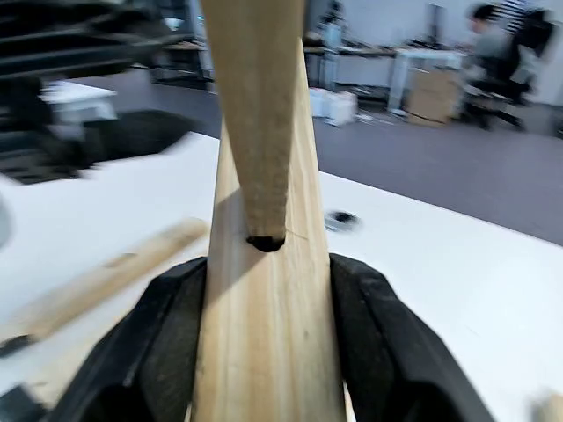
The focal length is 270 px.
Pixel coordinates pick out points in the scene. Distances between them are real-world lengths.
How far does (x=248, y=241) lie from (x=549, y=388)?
0.27m

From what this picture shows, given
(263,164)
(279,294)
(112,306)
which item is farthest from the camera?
(112,306)

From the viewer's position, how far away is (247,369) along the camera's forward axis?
0.07 metres

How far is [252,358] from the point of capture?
0.238 feet

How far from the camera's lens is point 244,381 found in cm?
7.0

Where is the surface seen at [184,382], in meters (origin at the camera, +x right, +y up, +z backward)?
(-0.024, -0.039, -0.069)

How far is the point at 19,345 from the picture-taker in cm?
23.2

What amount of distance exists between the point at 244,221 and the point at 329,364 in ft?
0.17

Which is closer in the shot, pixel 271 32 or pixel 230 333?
pixel 271 32

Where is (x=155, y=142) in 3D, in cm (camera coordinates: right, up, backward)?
(-7.3, 5.2, -15.7)

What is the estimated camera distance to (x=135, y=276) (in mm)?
284

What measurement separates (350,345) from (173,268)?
0.184 ft

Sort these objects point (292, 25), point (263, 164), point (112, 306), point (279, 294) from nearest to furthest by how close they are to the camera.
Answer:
1. point (292, 25)
2. point (263, 164)
3. point (279, 294)
4. point (112, 306)

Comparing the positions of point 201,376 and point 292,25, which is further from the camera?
point 201,376

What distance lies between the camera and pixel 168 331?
0.204ft

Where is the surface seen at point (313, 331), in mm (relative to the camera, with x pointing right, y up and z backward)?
(10, -29, -77)

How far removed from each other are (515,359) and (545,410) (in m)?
0.04

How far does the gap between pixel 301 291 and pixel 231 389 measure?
32 millimetres

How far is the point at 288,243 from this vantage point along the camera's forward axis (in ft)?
0.29

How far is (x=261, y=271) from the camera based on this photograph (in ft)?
0.28

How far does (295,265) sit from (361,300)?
0.03 m

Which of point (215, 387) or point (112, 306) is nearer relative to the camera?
point (215, 387)

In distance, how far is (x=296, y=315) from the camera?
0.08 meters
